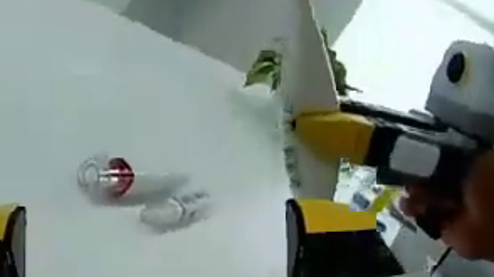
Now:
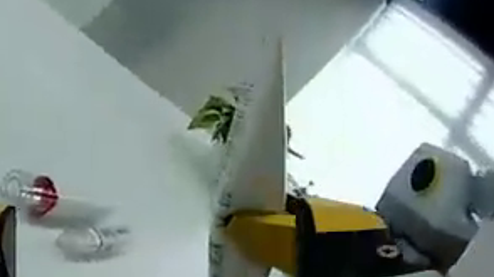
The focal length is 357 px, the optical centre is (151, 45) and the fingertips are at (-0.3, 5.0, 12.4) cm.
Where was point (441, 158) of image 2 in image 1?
[469, 50]
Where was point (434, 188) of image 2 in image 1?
[467, 77]
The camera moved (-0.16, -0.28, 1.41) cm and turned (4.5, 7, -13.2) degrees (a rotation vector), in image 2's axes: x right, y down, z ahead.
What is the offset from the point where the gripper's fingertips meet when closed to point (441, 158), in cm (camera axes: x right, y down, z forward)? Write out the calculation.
Same point in image 1: (469, 50)
Lens distortion: too large to triangulate
Depth by eye ≈ 16.1 cm
Right of the camera ≈ 18.3 cm
Down from the camera ≈ 7.2 cm
From the fingertips = (right, down, depth) - fingertips = (18.3, 7.2, 16.1) - (-0.3, 5.0, 12.4) = (18.6, 2.2, 3.7) cm
If I closed now, would that point be between the fingertips? no
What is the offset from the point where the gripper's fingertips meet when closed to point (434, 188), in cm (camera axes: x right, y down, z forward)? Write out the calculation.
Same point in image 1: (467, 77)
Lens distortion: too large to triangulate
Depth by eye ≈ 15.2 cm
Right of the camera ≈ 17.2 cm
Down from the camera ≈ 8.7 cm
From the fingertips = (right, down, depth) - fingertips = (17.2, 8.7, 15.2) - (-0.3, 5.0, 12.4) = (17.5, 3.7, 2.8) cm
If I closed now, would that point be between the fingertips? no
